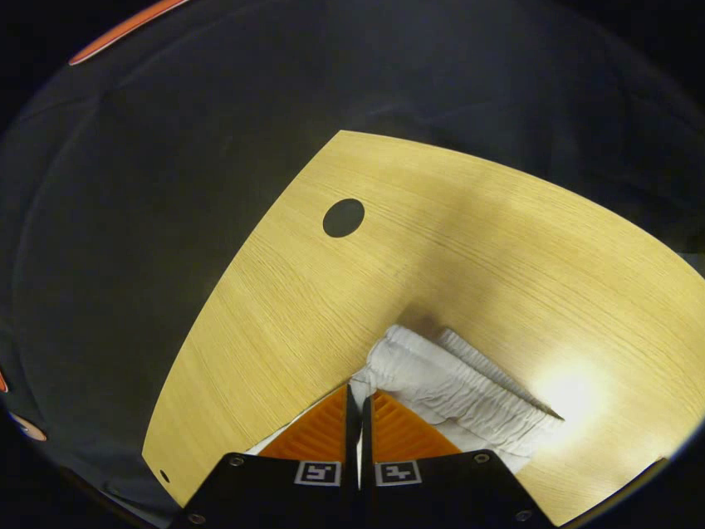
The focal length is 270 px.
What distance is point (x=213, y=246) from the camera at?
About 34.1 centimeters
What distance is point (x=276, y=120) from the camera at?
About 30.8 centimeters
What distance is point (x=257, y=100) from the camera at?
About 27.6 centimeters
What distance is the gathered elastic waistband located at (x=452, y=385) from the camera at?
About 15.4 centimeters
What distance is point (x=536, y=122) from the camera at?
About 36.7 centimeters
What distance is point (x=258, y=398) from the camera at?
About 25.0 centimeters
